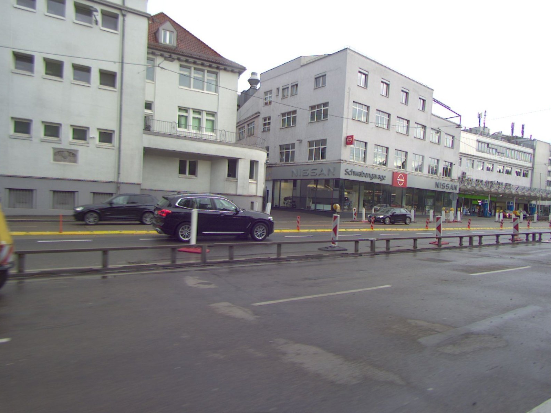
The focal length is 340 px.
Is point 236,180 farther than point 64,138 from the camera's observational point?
Yes

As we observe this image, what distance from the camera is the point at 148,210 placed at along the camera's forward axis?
11.1 metres

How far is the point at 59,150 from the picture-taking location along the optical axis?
21240mm

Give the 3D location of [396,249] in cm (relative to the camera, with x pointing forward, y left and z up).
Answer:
(1220, -429, -147)

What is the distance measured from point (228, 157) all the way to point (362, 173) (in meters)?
16.3

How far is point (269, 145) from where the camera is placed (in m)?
44.4

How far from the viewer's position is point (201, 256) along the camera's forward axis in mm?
8445

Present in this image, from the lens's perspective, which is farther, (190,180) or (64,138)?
(190,180)

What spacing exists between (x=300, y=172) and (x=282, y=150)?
22.7 ft

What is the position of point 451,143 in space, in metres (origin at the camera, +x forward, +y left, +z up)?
(51.70, -26.28, 9.11)

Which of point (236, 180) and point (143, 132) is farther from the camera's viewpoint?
point (236, 180)

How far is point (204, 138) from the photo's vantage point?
26395 millimetres

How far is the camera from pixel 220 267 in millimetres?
8167

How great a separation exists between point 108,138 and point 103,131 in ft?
1.55

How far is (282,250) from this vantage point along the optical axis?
1132cm

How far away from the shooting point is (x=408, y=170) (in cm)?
4428

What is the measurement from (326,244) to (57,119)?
19.0 metres

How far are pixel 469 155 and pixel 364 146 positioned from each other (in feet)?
159

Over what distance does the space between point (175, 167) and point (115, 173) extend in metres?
4.95

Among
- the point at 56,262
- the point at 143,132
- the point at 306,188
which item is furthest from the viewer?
the point at 306,188

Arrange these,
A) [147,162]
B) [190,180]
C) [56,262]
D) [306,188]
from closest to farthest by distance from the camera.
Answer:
1. [56,262]
2. [147,162]
3. [190,180]
4. [306,188]

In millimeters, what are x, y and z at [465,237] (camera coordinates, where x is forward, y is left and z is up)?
(14803, -8139, -1281)

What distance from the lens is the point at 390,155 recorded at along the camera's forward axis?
136 feet
